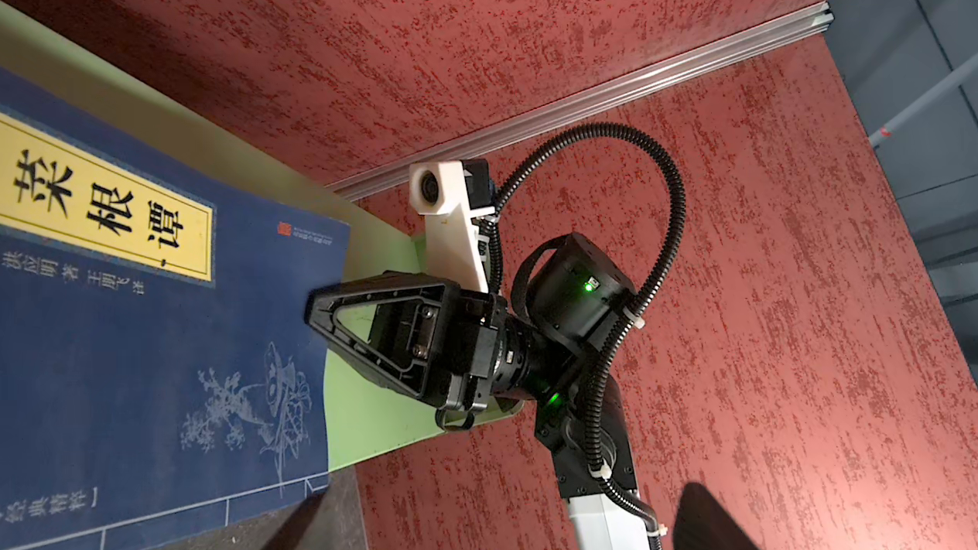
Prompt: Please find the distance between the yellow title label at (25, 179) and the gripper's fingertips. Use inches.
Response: Around 6.8 inches.

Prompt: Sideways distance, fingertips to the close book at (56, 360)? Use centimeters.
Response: 13.6 centimeters left.

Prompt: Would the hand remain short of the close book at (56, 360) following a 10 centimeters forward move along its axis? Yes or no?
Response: No.

